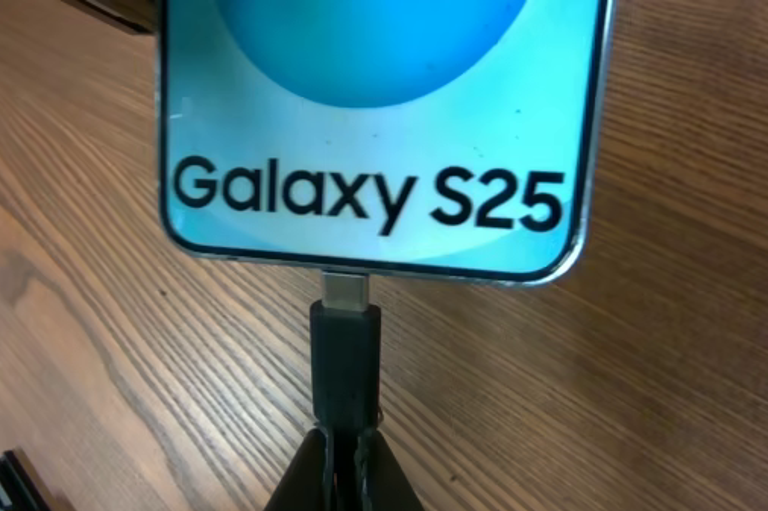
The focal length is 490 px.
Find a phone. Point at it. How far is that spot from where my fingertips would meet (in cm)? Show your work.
Where the fingertips would meet: pixel (346, 452), depth ≈ 9.5 cm
Phone: pixel (380, 122), depth ≈ 7.6 cm
Ahead = object depth − fingertip depth = 7.6 − 9.5 = -1.9 cm
Right of the fingertips ≈ 0.5 cm
Down from the fingertips ≈ -5.8 cm
Straight-line distance = √(ahead² + right² + down²) = √((-1.9)² + 0.5² + (-5.8)²) = 6.1 cm
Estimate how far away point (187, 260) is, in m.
0.296
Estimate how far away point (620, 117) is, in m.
0.192
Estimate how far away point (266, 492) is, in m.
0.254
